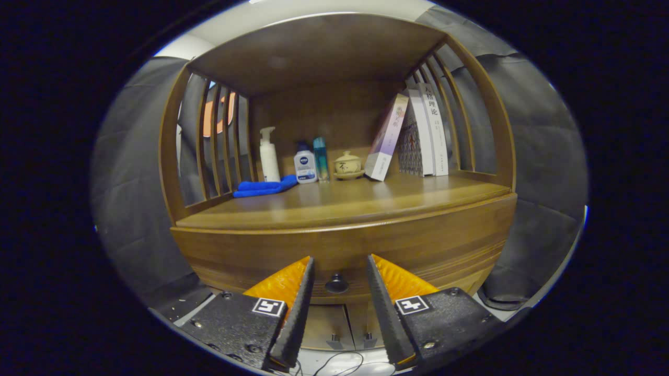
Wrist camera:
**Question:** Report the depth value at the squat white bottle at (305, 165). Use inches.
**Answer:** about 18.3 inches

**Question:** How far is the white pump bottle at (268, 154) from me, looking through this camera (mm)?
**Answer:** about 424 millimeters

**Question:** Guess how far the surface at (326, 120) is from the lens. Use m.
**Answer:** about 0.468 meters

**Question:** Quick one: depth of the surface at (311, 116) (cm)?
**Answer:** about 46.5 centimeters

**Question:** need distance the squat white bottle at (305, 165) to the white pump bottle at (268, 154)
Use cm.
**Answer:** about 11.1 centimeters

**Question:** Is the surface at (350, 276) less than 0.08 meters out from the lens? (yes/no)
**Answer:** no

